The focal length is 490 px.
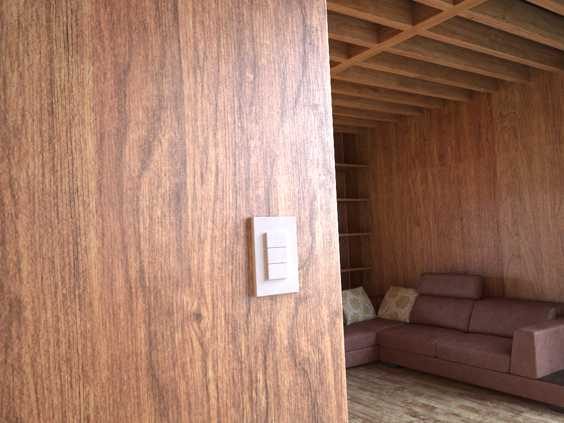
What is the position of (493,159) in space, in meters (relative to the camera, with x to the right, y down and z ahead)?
(1.74, -0.47, 4.18)

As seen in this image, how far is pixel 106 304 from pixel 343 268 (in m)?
4.79

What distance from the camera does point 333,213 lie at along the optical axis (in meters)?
0.87

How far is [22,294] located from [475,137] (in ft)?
14.1

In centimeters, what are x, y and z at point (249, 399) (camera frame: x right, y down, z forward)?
(-6, 28, 75)

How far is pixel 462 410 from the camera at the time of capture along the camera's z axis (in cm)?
309

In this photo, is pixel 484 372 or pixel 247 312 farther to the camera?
pixel 484 372

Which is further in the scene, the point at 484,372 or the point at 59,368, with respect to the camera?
the point at 484,372

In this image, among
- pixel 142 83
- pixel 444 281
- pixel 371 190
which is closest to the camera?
pixel 142 83

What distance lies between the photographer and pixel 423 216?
4826 mm

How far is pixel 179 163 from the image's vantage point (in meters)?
0.71

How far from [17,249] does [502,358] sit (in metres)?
3.32

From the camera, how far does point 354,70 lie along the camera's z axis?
143 inches

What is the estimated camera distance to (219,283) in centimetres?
74

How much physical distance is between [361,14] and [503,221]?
2375 mm

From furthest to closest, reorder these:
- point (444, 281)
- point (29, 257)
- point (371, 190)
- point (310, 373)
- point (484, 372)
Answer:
1. point (371, 190)
2. point (444, 281)
3. point (484, 372)
4. point (310, 373)
5. point (29, 257)

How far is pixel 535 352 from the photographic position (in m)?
3.08

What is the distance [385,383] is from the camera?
147 inches

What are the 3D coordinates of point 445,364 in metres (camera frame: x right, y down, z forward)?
(1.17, 1.12, 3.66)

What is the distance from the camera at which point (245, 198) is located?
30.3 inches

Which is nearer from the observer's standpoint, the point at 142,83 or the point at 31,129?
the point at 31,129

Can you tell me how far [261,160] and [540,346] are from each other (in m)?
2.98

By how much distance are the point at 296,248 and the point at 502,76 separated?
352cm
